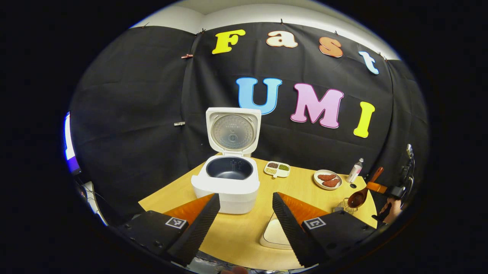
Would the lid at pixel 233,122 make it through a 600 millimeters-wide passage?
Yes.

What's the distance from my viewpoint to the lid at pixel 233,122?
508 millimeters.

